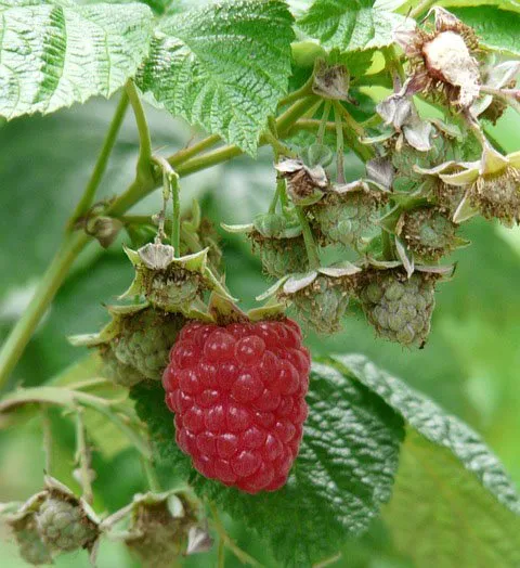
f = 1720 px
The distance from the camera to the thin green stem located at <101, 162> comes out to 27.0 cm.
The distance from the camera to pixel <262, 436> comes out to 23.6 cm.
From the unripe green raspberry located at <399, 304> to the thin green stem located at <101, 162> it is 6.6 cm.
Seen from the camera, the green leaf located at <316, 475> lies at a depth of 26.8 cm.
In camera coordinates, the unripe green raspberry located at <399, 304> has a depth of 22.4 cm.
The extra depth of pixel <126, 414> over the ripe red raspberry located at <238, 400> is 3.7 cm.
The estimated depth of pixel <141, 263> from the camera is 22.8 cm.
